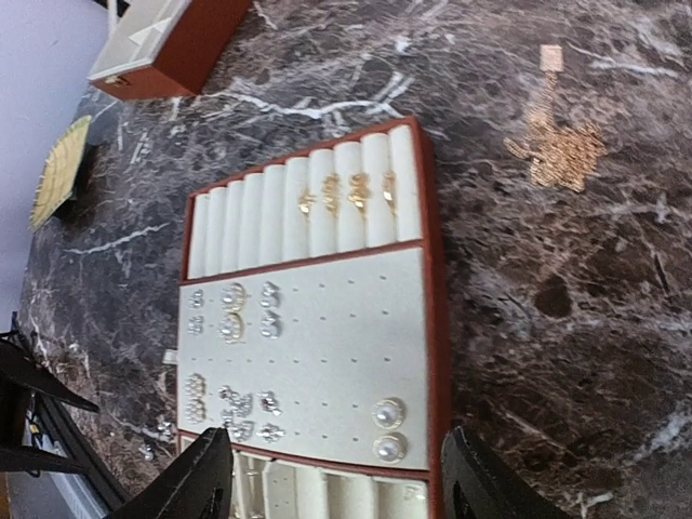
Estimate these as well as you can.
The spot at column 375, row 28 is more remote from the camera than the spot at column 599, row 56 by 78 mm.
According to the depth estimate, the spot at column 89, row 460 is 292 mm from the camera.
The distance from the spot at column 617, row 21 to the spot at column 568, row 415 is 201 mm.
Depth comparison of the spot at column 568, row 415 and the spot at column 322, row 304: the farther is the spot at column 322, row 304.
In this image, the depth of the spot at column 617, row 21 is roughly 130 mm.
